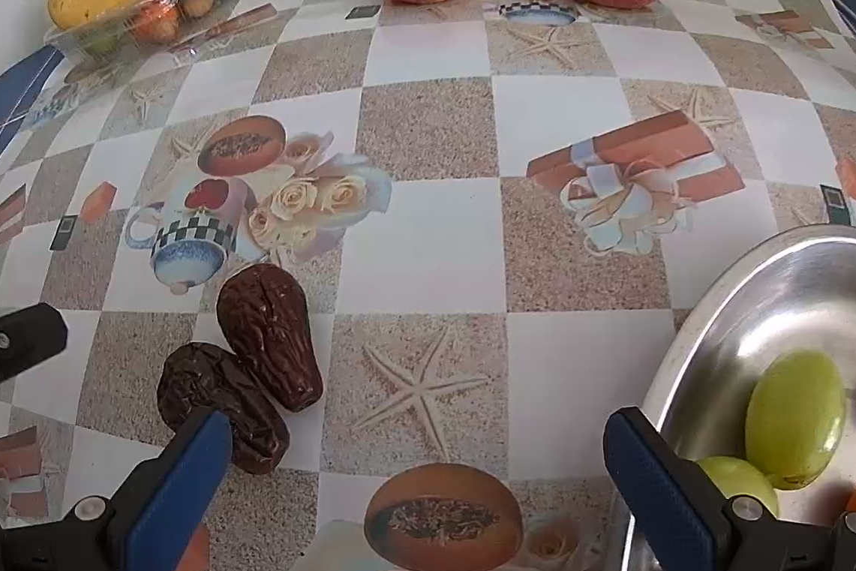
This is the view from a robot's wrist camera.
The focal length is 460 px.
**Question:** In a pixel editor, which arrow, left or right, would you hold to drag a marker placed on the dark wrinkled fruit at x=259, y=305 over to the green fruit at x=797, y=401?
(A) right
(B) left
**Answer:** (A) right

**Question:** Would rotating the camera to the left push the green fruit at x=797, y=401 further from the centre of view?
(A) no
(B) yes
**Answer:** (B) yes

